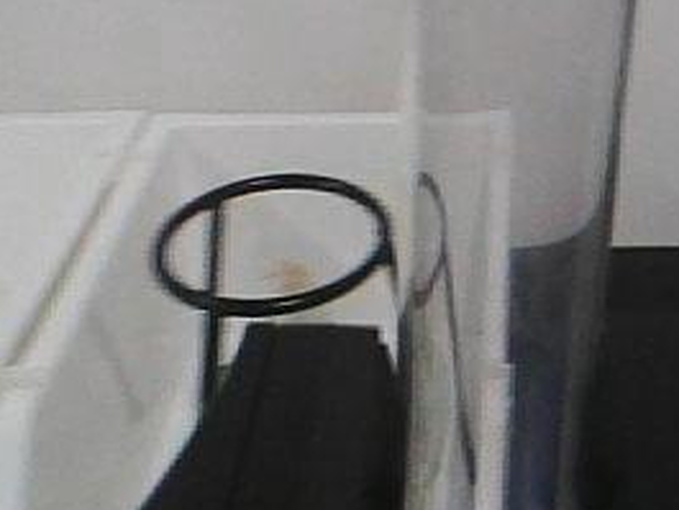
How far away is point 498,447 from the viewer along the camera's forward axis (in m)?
0.103

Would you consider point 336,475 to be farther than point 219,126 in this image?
No

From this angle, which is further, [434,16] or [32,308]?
[32,308]

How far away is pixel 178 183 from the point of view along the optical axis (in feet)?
1.806

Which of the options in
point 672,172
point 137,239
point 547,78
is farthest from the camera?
point 672,172

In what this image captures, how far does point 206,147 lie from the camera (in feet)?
1.811

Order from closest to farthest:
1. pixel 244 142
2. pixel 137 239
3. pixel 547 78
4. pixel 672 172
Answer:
pixel 547 78, pixel 137 239, pixel 244 142, pixel 672 172

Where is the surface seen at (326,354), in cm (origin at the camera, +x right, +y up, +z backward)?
(-0.1, -0.8, -10.8)

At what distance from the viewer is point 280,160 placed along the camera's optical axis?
550 mm

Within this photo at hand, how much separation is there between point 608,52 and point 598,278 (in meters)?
0.018

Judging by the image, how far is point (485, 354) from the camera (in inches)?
3.99

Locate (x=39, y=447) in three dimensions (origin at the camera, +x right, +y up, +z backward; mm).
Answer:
(-90, -57, -414)

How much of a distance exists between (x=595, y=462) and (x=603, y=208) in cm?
1.9

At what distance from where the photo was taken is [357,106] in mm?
613

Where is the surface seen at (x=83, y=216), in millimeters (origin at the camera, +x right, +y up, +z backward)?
(-96, 16, -499)

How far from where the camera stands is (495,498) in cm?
10.5

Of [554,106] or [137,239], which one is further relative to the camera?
[137,239]

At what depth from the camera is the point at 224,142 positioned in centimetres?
55.1

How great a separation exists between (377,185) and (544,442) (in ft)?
1.480

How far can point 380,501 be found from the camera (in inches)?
3.76

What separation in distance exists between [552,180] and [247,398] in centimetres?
2.9

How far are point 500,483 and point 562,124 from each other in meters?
0.031

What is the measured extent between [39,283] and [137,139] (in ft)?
0.348
